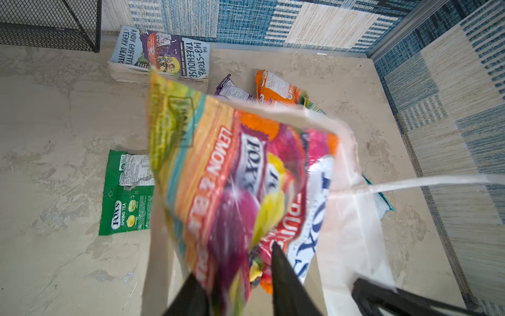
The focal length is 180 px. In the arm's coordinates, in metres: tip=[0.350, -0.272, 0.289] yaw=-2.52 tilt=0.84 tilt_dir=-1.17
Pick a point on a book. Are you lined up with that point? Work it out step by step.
Book: pixel (163, 54)
Going straight down, the gripper lands at: (207, 231)
Error right in the image ≈ -0.120 m
Error up in the image ≈ 0.346 m
Image right, in the arm's axes = (cos(yaw), sin(yaw)) = (cos(-2.52), sin(-2.52)) = (-0.813, -0.582)
Image up, in the arm's axes = (-sin(yaw), cos(yaw)) = (0.582, -0.813)
Move = error right × image right + error up × image up = -0.120 × (-0.813, -0.582) + 0.346 × (0.582, -0.813) = (0.299, -0.211) m
Goal = tip + move = (0.350, -0.272) + (0.299, -0.211) = (0.649, -0.483) m
Length of the move = √(0.299² + (-0.211)²) = 0.366 m
Lined up (within 0.02 m)? 0.366 ≥ 0.02, so no
